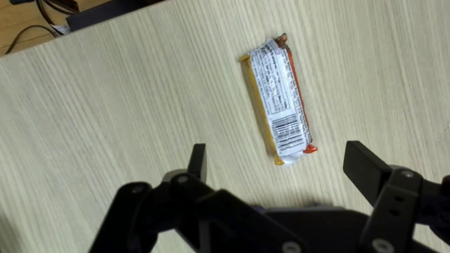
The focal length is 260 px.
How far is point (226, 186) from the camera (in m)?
0.280
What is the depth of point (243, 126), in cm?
26.7
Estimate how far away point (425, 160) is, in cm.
29.5
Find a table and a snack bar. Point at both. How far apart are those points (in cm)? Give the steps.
Table: pixel (123, 105), depth: about 25.1 cm
Snack bar: pixel (279, 98), depth: about 23.9 cm
Gap in the image plane: about 15.0 cm
Depth gap = 25.1 - 23.9 = 1.2 cm
Straight-line distance = sqrt(gap in the image plane^2 + depth gap^2) = sqrt(15.0^2 + 1.2^2) = 15.0 cm
